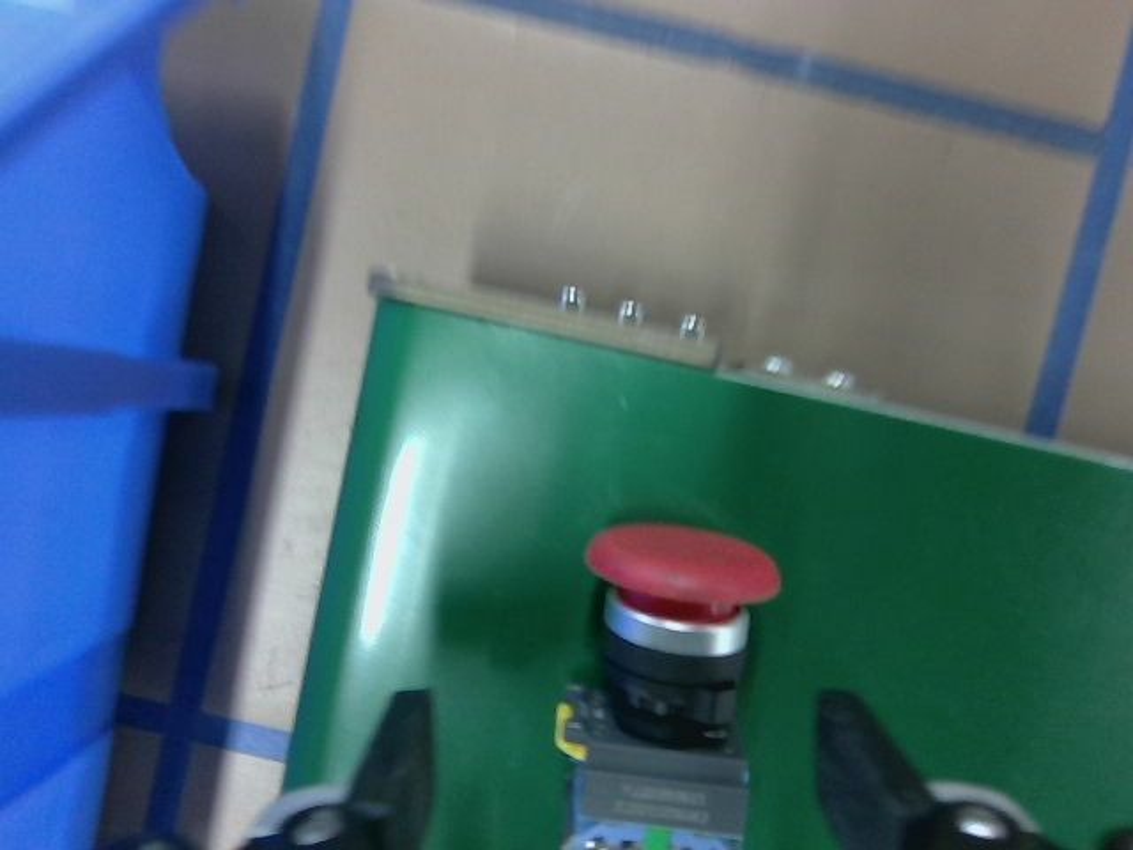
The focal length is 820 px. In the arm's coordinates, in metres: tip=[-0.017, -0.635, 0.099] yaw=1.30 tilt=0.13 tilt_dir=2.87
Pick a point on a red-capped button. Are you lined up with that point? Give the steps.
Red-capped button: pixel (670, 571)
Going straight down, the gripper lands at: (629, 695)
Offset right in the image ≈ 0.009 m
Offset up in the image ≈ 0.026 m
Image right, in the arm's axes = (cos(yaw), sin(yaw)) = (cos(1.30), sin(1.30)) = (0.267, 0.964)
Image up, in the arm's axes = (-sin(yaw), cos(yaw)) = (-0.964, 0.267)
Move = offset right · image right + offset up · image up = 0.009 · (0.267, 0.964) + 0.026 · (-0.964, 0.267) = (-0.023, 0.016) m
New position = tip + move = (-0.017, -0.635) + (-0.023, 0.016) = (-0.040, -0.619) m
Distance to move = √((-0.023)² + 0.016²) = 0.028 m
Lined up (within 0.02 m)? 0.028 ≥ 0.02, so no
